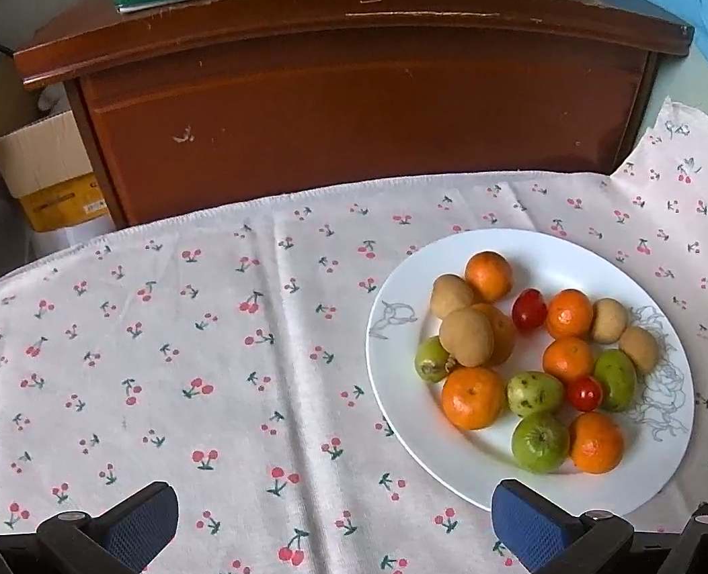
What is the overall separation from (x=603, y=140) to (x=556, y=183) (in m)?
0.068

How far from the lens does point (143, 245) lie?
34.6 centimetres

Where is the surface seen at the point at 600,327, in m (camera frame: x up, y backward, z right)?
(-0.020, -0.273, 0.147)

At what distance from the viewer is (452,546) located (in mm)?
208

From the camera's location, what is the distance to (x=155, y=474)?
0.233 meters

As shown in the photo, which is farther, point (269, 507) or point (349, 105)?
point (349, 105)

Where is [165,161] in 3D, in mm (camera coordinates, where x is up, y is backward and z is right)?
(93, -334, -132)

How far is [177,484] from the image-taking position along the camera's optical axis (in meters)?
0.230

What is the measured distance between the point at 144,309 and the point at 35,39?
0.673 ft

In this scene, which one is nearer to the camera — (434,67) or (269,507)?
(269,507)

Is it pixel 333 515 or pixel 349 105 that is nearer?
pixel 333 515

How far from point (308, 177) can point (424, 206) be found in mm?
90

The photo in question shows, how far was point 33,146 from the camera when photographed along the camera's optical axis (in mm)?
404

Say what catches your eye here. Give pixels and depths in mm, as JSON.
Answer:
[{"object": "brown wooden cabinet", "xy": [355, 102], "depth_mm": 336}, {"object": "cardboard box", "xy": [46, 169], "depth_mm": 423}, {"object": "white plate", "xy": [665, 446], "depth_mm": 230}]

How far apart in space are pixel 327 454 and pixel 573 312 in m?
0.159

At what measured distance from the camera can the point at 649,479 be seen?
0.713ft

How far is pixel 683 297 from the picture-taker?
0.323 m

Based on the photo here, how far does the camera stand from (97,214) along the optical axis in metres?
0.492
